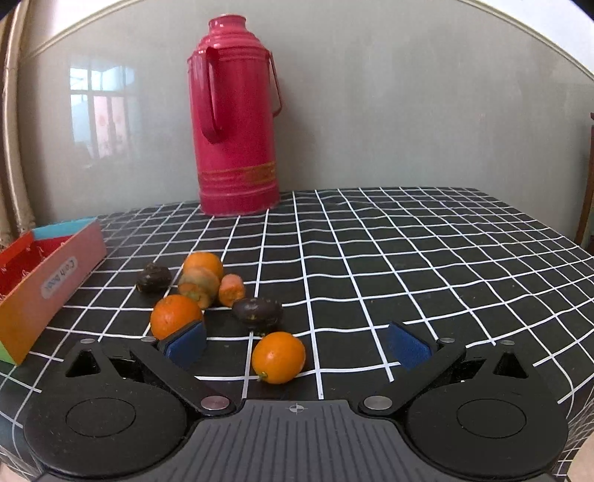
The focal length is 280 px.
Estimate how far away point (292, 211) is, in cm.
44.3
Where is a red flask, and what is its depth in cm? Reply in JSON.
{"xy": [227, 67], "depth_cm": 33.4}
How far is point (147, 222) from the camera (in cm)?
44.7
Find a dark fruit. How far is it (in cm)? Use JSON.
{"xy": [155, 278], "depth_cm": 24.7}
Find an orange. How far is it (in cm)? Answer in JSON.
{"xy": [279, 355], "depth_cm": 15.0}
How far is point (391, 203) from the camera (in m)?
0.47
